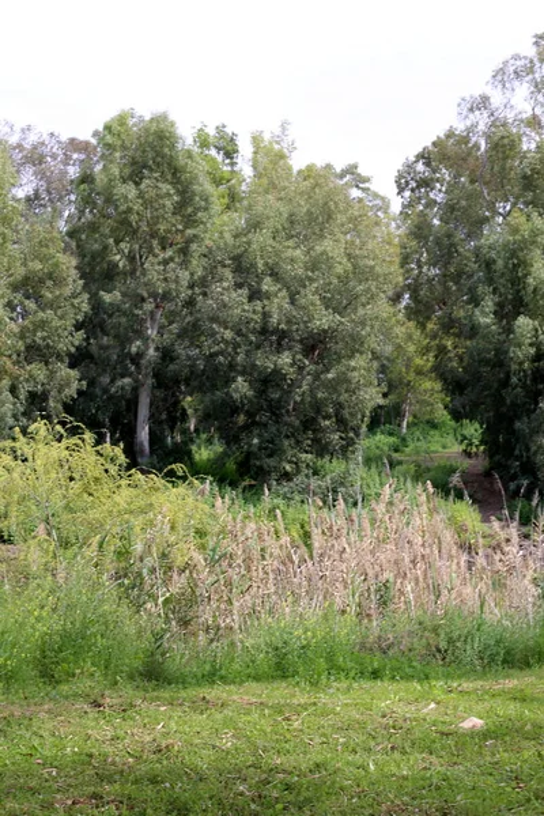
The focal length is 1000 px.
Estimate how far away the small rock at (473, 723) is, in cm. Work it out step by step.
Edges: (458, 724), (484, 725)
Actual span: about 15.3 cm
Span in the image = sqrt((484 - 458)^2 + (725 - 724)^2) = 26 px
Depth = focal length * actual span / span in the image = 1000 * 15.3 / 26 = 588.5 cm
